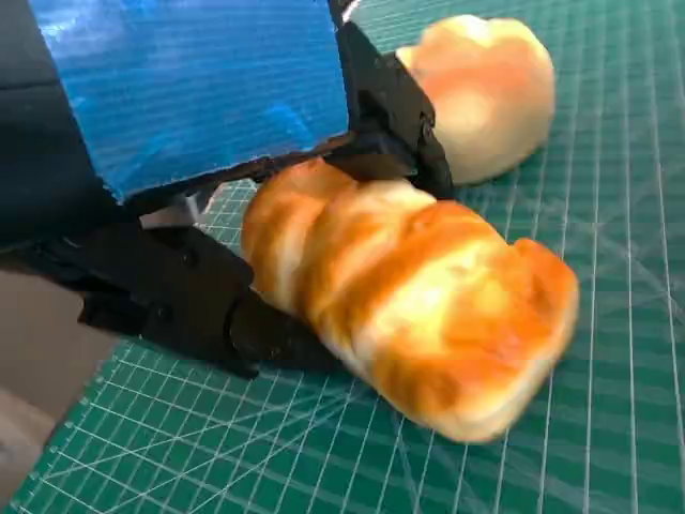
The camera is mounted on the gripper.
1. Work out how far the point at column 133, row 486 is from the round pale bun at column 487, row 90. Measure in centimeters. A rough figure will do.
approximately 19 cm
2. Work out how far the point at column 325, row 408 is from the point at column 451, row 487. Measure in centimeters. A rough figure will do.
approximately 5 cm
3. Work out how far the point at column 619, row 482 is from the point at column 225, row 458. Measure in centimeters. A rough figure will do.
approximately 11 cm
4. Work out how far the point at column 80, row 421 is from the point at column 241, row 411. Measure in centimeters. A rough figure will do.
approximately 8 cm
